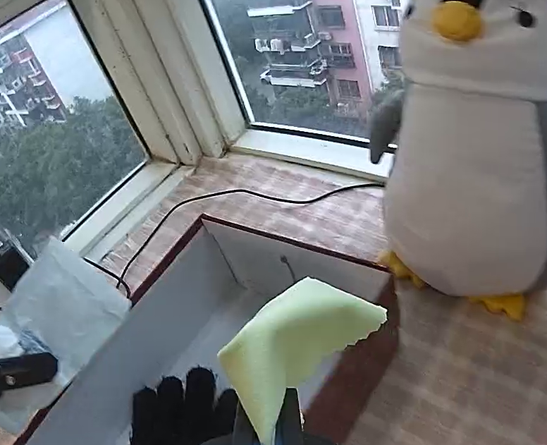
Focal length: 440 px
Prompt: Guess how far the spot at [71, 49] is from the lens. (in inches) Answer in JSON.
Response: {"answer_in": 20.2}

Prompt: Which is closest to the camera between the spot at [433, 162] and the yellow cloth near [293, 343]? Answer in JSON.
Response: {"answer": "yellow cloth near [293, 343]"}

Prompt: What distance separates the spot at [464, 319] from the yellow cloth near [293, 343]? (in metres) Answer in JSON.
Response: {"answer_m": 0.298}

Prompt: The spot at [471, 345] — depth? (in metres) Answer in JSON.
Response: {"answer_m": 0.338}

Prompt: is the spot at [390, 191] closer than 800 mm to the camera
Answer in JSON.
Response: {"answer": true}

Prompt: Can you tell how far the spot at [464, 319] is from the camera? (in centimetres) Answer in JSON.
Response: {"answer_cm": 35.9}

